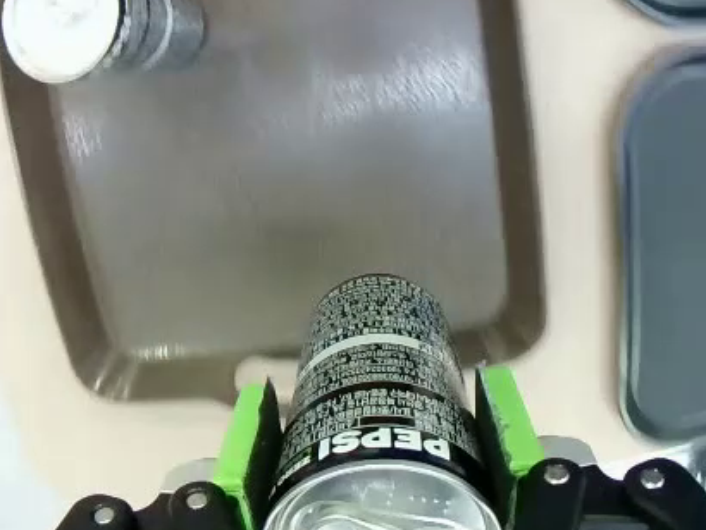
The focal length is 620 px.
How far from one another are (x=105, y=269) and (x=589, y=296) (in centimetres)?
29.4

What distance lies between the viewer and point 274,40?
31.4cm

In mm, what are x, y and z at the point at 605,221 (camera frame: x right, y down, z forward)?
(145, -24, 339)

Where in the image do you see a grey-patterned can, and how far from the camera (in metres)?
(100, 14), 0.203 metres

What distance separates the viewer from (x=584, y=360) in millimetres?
368

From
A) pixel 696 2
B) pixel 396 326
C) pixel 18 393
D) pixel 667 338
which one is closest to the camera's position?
pixel 396 326

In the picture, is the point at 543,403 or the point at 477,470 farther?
the point at 543,403

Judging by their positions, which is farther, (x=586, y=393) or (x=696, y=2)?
(x=586, y=393)

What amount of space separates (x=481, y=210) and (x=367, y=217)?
0.207ft

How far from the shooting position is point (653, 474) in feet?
0.34

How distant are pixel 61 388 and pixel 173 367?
3.89 inches

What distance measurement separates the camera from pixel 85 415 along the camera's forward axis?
408 mm

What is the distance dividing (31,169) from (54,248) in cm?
5.0

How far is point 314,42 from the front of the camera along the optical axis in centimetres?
31.3

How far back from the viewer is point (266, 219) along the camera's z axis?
1.141 feet

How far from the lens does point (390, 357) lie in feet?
0.47

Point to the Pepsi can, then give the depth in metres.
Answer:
[379, 419], 0.121 metres

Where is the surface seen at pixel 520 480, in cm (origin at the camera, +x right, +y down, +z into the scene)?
(3.1, 4.0, 10.7)

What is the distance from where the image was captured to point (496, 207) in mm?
338
